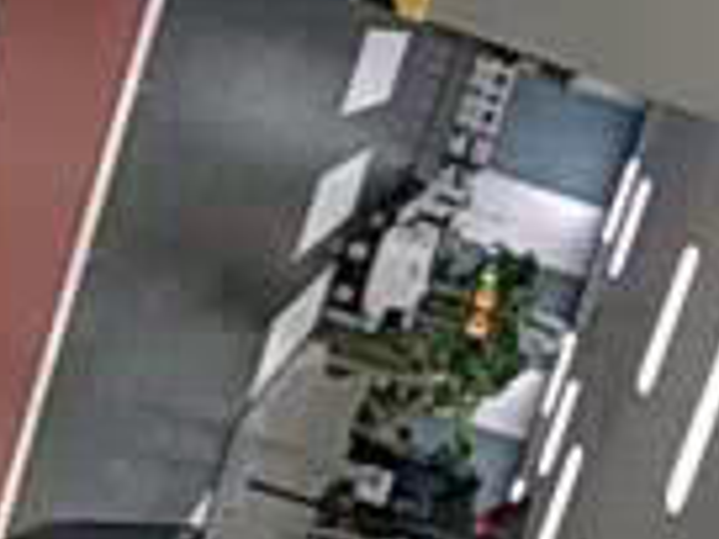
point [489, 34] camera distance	87.4 in
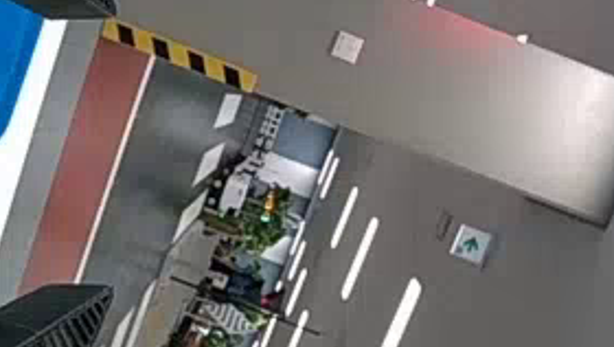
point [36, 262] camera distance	117.2 in
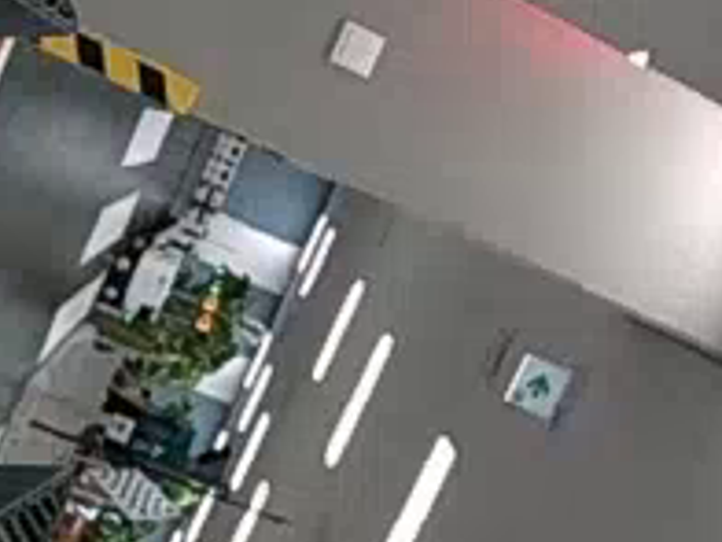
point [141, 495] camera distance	291.0 in
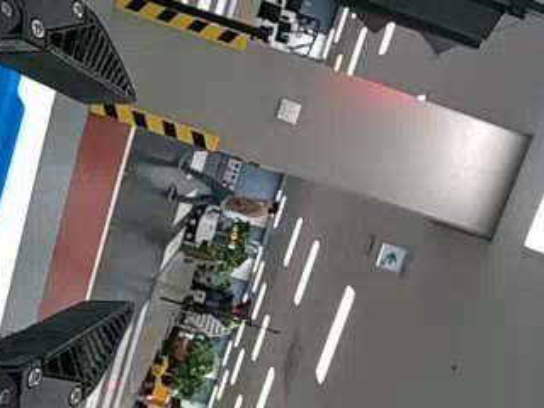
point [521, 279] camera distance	81.2 in
